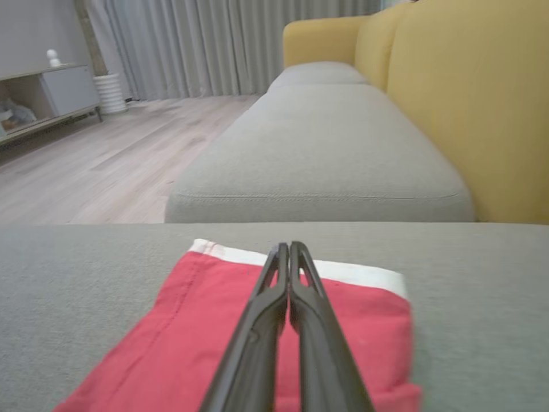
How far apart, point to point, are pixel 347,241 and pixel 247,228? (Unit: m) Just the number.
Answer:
0.114
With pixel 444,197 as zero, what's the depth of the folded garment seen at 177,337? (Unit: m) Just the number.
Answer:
-0.287
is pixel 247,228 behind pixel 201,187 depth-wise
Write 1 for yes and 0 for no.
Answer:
0
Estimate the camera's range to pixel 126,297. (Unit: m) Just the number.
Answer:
0.230
